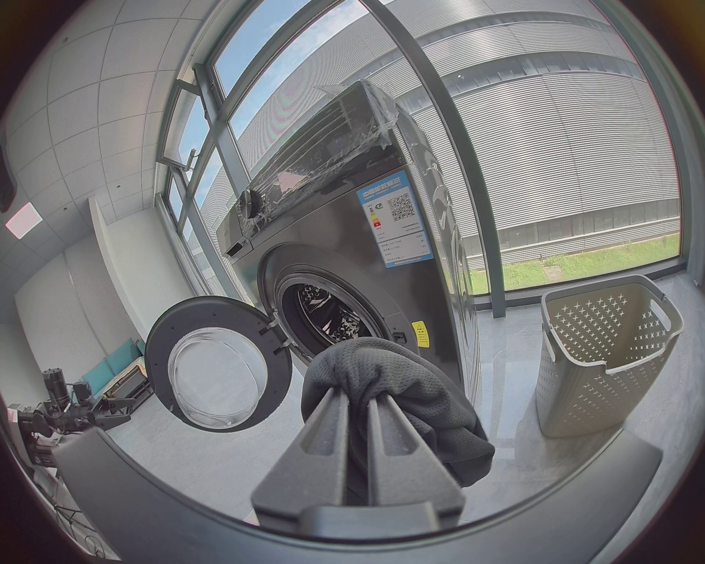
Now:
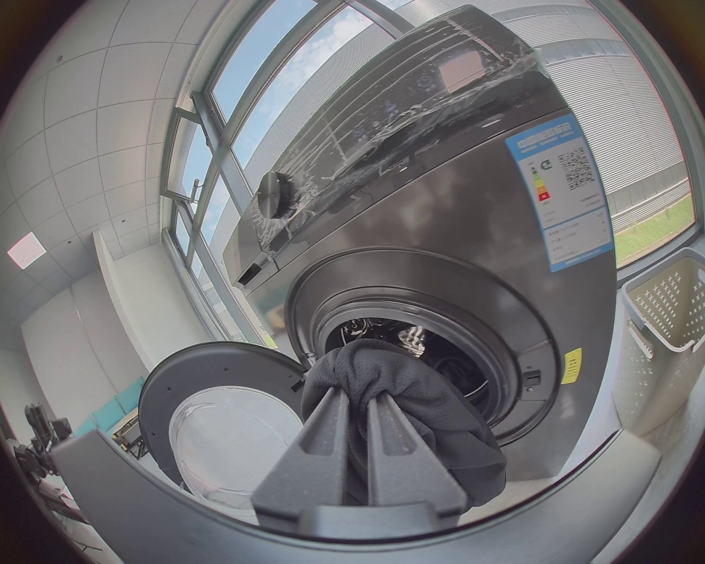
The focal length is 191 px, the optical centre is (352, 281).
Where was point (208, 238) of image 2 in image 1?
[200, 203]
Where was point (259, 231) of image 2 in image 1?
[241, 223]
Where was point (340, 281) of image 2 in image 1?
[288, 260]
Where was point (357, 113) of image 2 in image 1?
[290, 166]
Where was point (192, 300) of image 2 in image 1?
[182, 264]
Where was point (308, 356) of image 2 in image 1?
[274, 311]
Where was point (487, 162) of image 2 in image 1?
[349, 204]
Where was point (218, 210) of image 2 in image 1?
[211, 176]
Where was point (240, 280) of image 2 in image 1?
[228, 252]
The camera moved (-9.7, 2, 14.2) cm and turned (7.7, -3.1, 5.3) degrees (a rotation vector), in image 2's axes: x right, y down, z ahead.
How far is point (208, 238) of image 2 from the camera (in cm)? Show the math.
In image 1: (200, 203)
Lens distortion: too large to triangulate
Estimated depth: about 214.3 cm
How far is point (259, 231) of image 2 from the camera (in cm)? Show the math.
In image 1: (241, 223)
Lens distortion: too large to triangulate
Estimated depth: about 26.5 cm
